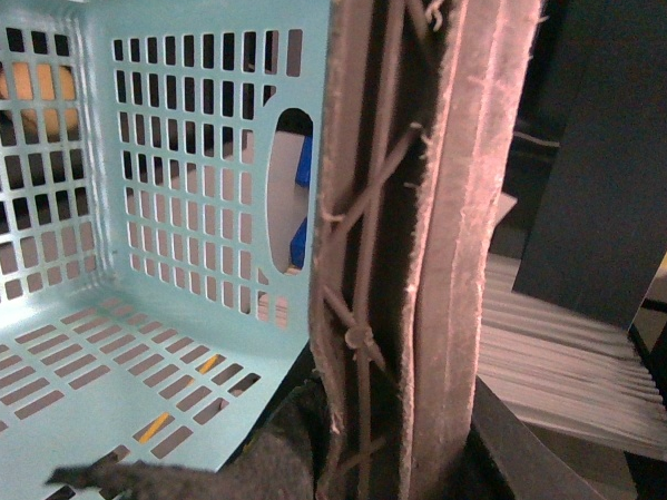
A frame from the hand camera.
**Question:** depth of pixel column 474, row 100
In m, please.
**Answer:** about 0.074 meters

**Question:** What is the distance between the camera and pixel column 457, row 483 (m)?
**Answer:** about 0.075 meters

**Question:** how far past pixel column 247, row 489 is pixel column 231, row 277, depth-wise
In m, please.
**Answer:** about 0.241 meters

